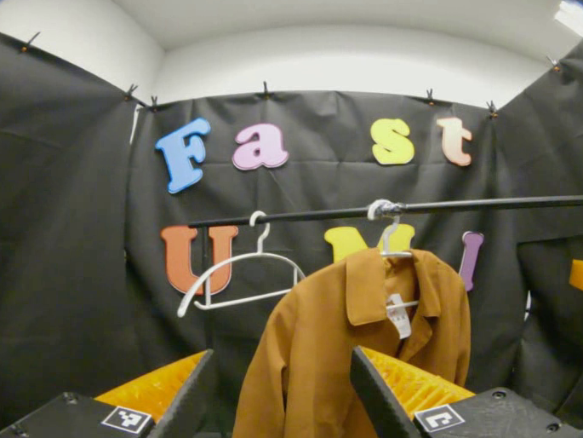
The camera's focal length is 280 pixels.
(1) In this picture, how far from the camera is the point at 351,100?
A: 102.3 cm
B: 66.4 cm
Solution: A
(2) Which one is farther, camera-wise: the point at 392,131 or the point at 247,37?
A: the point at 247,37
B: the point at 392,131
Solution: A
(3) Pick the farther one: the point at 317,118 or the point at 454,58.
A: the point at 454,58
B: the point at 317,118
Solution: A
